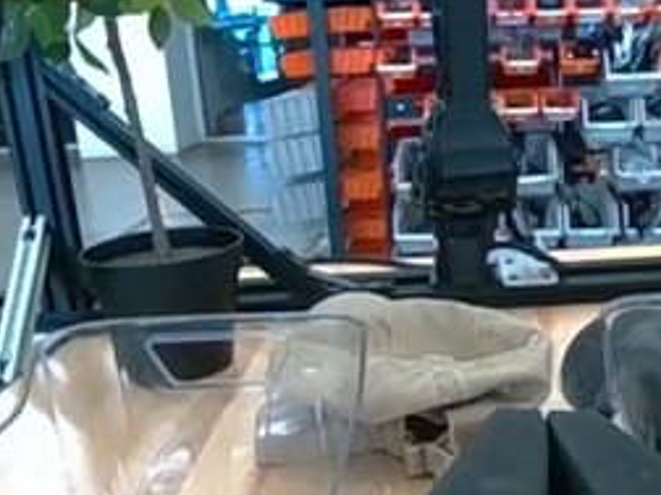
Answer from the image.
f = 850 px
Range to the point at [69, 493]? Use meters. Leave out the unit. 0.518
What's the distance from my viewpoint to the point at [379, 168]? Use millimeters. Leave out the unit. 2865
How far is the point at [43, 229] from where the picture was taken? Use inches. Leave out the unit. 30.7
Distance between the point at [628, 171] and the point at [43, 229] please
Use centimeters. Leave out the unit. 192.3
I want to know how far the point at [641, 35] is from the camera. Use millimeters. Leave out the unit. 2249
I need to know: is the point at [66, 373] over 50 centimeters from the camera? Yep
